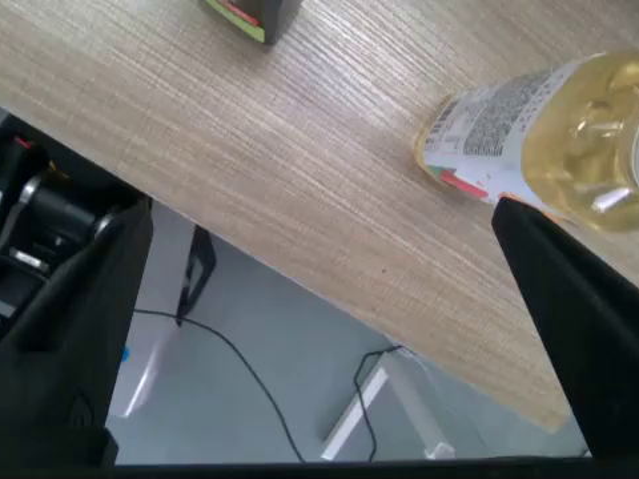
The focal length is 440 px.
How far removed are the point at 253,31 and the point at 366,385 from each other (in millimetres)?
969

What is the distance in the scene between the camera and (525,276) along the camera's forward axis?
11.2cm

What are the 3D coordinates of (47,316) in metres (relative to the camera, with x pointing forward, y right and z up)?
(0.077, -0.050, -0.014)

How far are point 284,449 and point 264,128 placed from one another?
1.023 m

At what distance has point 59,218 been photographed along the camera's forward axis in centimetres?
72.7

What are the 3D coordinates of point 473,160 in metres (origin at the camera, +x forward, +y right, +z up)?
(0.227, 0.077, 0.040)

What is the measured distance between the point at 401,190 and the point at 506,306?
0.425 ft

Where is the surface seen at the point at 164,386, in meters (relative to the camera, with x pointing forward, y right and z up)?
(1.036, -0.377, -0.358)

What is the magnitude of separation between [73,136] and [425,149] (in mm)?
232

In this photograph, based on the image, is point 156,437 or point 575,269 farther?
point 156,437

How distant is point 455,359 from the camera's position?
35.9 centimetres

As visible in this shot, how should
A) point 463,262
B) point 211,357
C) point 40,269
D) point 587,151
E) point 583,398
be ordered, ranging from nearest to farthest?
point 583,398, point 587,151, point 463,262, point 40,269, point 211,357

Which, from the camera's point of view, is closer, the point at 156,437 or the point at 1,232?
the point at 1,232

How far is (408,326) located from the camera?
1.134 feet

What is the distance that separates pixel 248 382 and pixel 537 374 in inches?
31.95

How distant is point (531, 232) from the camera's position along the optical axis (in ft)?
0.355

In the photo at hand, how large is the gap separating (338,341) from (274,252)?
0.811m

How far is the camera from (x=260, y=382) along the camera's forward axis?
1.069 metres

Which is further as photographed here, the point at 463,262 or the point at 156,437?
the point at 156,437

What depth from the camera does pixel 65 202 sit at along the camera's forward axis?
2.371ft

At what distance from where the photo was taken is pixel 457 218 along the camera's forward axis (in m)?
0.331

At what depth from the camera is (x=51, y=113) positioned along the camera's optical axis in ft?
0.888

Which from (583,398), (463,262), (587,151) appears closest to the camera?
(583,398)
